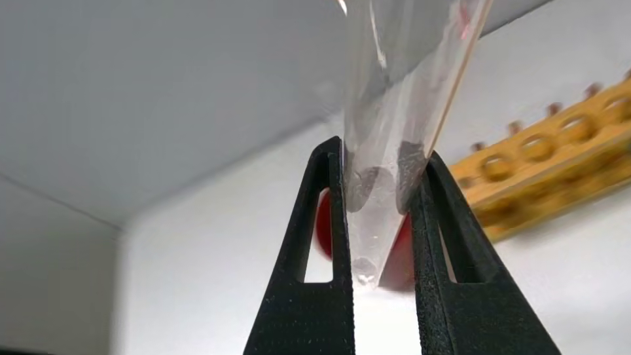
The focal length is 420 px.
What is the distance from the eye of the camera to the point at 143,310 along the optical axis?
1.633ft

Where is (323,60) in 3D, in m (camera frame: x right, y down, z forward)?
(0.009, -0.125, 0.450)

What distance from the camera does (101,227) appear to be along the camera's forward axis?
602 mm

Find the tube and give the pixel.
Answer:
(393, 105)

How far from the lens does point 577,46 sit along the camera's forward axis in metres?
0.399

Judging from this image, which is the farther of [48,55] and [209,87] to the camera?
[209,87]

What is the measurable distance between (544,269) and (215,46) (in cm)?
35.2

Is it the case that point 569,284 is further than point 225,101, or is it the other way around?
point 225,101

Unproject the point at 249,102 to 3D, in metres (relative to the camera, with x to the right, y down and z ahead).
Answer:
(-0.073, -0.084, 0.476)

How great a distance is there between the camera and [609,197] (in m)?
0.325

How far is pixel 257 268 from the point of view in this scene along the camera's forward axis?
1.487 feet

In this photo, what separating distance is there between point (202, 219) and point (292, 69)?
21.5cm

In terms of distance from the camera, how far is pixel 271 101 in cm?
48.2

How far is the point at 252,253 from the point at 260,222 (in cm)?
3.6

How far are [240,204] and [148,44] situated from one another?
203mm

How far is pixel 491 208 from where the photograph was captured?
1.164 ft

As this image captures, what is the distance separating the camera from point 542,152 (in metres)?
0.281

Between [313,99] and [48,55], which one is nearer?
[48,55]
